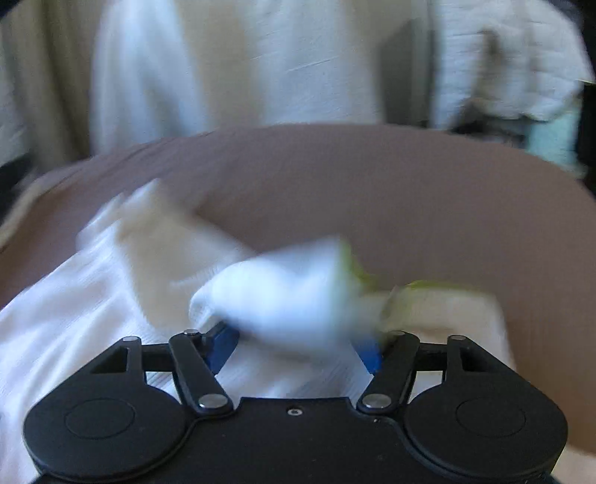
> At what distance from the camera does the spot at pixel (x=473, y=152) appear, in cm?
36.4
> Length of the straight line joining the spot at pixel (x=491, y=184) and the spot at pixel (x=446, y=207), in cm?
11.5
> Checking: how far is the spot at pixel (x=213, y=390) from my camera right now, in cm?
6.1
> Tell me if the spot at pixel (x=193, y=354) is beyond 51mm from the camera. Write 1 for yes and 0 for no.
1
